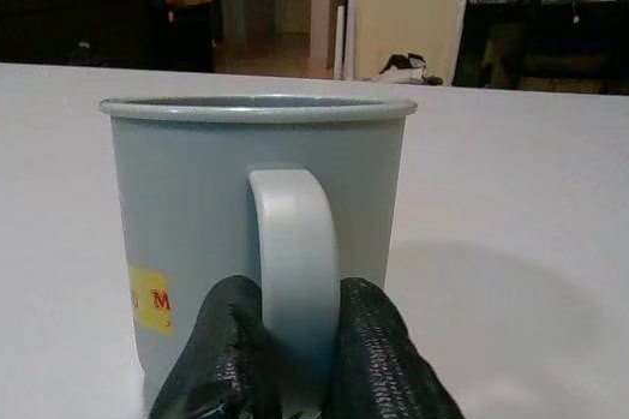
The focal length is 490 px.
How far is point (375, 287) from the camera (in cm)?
8.8
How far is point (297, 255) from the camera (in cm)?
7.7
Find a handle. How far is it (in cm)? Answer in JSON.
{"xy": [298, 244], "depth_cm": 7.7}
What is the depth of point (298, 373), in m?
0.079
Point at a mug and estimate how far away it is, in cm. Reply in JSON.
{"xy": [263, 187], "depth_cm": 8.6}
